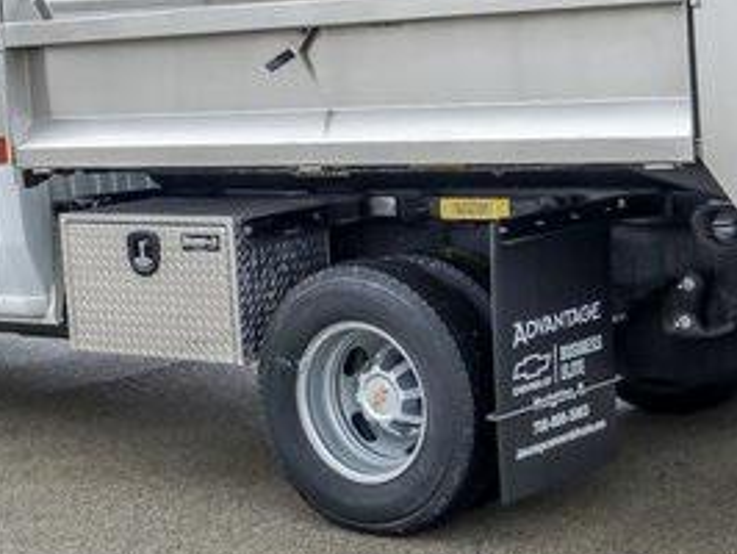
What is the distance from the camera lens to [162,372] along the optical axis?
8.74 m

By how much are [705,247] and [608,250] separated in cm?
33

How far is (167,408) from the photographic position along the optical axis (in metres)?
8.04

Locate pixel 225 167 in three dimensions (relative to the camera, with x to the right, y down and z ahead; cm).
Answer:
(-47, -36, 616)

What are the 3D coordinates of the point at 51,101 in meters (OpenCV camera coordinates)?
(-1.12, -0.62, 6.60)

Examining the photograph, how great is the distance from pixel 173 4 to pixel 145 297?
4.43 feet

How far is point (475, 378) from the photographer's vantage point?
5731mm

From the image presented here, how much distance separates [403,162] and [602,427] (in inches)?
43.8

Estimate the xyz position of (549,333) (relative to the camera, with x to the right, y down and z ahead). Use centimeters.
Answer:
(56, 17, 580)

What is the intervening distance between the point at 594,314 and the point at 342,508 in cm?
102

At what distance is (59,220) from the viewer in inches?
266

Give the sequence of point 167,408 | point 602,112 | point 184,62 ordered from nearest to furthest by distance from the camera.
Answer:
point 602,112
point 184,62
point 167,408

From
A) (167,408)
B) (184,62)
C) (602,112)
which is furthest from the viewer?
(167,408)

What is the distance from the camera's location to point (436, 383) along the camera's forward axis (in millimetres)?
5742

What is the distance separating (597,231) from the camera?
5.92m

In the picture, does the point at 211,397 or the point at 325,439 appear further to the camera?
the point at 211,397

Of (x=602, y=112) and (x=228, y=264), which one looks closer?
(x=602, y=112)

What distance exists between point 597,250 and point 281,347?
107 centimetres

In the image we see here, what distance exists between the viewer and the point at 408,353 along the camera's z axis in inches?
229

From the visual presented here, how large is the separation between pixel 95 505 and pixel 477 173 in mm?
1891

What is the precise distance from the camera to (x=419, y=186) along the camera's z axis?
6.02 meters

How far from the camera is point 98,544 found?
6.15 m

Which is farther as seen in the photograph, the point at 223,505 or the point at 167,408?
the point at 167,408
